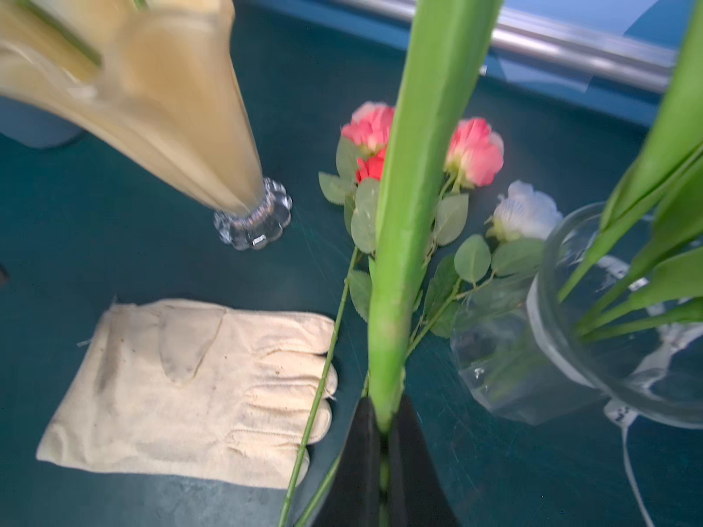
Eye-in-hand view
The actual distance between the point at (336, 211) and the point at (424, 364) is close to 19 centimeters.
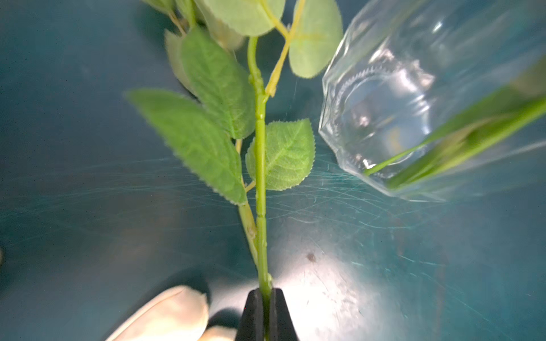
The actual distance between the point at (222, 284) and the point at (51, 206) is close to 12 centimeters.
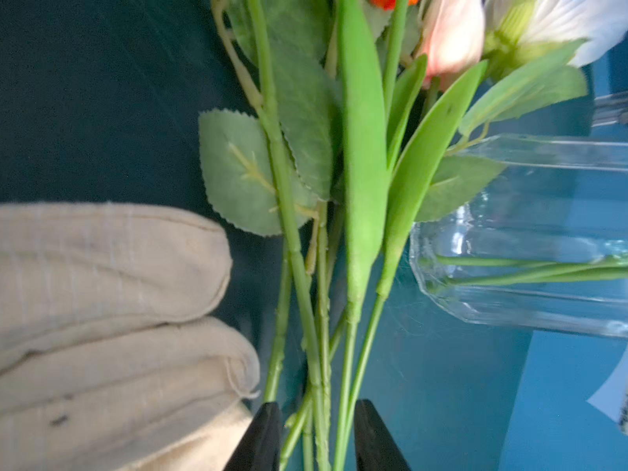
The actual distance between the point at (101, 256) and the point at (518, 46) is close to 21 centimeters.
